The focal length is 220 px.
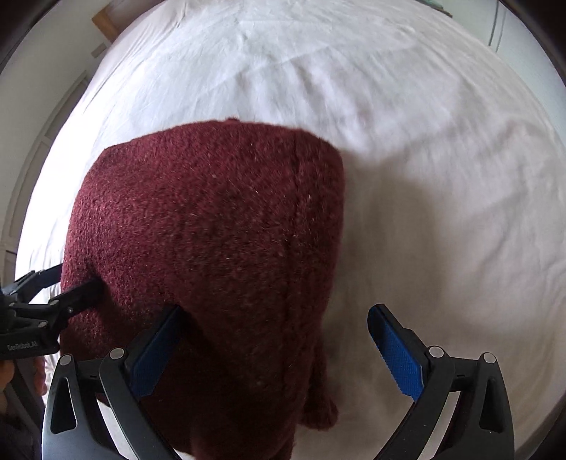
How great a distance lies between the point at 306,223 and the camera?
101mm

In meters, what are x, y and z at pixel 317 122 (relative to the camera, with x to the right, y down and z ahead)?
(0.034, -0.109, 0.179)

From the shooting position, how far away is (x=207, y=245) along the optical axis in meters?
0.105

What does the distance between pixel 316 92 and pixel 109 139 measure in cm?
36.5

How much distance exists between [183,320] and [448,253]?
0.182 m

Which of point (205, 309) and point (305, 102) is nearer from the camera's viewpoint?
point (205, 309)

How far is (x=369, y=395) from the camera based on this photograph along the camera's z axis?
0.399 feet

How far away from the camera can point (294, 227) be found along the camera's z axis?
10.1 cm

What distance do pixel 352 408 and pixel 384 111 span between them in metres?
0.256

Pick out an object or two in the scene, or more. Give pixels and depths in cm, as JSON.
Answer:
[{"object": "white sheet", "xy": [442, 176], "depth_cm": 14.2}]

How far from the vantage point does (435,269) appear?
0.430 ft

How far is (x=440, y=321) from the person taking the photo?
4.80 inches

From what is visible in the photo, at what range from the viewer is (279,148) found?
114mm

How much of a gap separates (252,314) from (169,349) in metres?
0.047

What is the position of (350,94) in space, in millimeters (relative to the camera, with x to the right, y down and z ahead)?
(72, -151, 181)

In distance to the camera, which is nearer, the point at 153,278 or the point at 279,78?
the point at 153,278

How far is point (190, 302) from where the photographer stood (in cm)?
10.4
